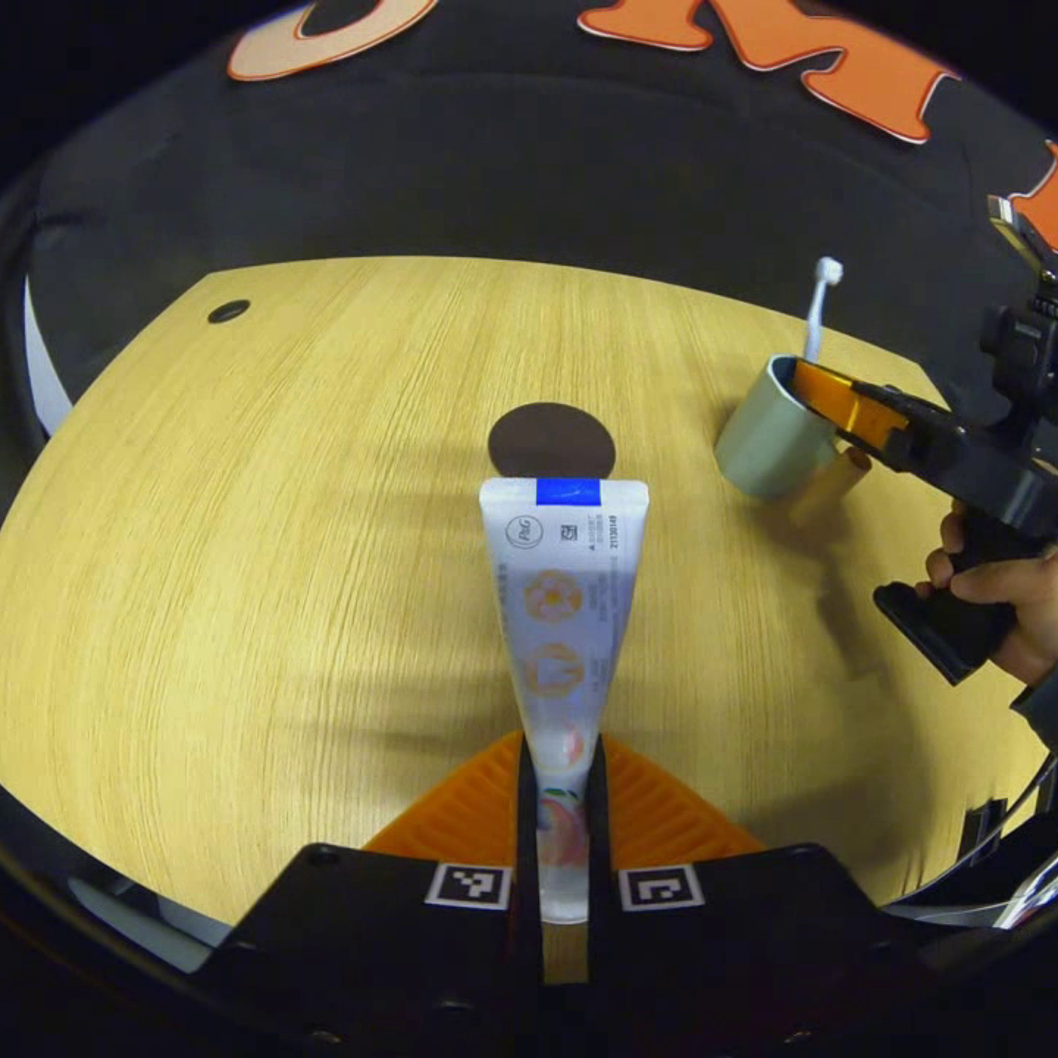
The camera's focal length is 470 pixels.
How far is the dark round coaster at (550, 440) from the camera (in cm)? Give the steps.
Actual span ≈ 8.5 cm
Edges: (487, 440), (613, 440)
Apparent span = 613 - 487 = 126 px
Depth = focal length · actual span / apparent span = 470 · 8.5 / 126 = 31.7 cm
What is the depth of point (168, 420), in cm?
27.2
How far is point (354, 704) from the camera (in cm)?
21.0
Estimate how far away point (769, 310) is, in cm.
47.0
